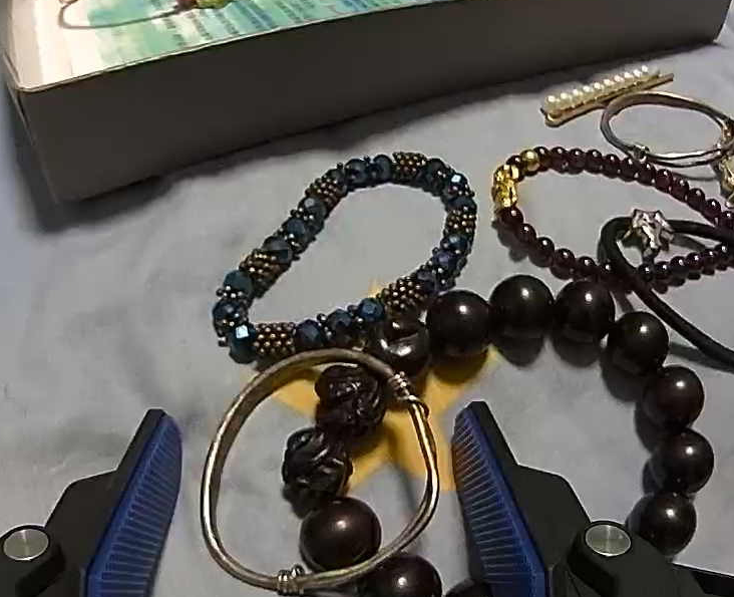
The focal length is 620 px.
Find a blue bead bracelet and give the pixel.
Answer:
(351,261)

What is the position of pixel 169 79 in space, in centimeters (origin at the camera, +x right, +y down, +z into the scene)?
(-4.7, -5.3, 13.6)

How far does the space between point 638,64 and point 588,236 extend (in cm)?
10.7

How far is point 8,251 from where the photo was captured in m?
0.138

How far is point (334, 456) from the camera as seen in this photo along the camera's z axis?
4.25 inches

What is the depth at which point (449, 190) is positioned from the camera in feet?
0.508

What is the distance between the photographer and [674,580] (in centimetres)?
6.6

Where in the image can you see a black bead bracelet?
[662, 401]

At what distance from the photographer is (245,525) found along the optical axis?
103mm

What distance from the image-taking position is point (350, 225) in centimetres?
15.0

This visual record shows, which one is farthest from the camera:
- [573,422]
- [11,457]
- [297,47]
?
[297,47]

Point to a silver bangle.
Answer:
(226,517)

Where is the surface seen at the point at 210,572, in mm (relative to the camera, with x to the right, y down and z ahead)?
(-26, 47, 96)

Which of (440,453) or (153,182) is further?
(153,182)

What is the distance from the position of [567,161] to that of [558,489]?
0.105m

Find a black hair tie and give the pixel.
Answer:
(721, 301)

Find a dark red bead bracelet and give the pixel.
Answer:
(582, 221)

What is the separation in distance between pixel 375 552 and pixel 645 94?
0.588 feet

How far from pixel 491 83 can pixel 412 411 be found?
12.1 cm

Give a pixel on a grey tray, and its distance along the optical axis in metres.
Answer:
(351,110), 0.172 metres

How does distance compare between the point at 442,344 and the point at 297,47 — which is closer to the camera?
the point at 442,344

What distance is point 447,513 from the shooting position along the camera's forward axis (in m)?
0.111

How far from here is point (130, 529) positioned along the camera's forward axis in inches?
3.25
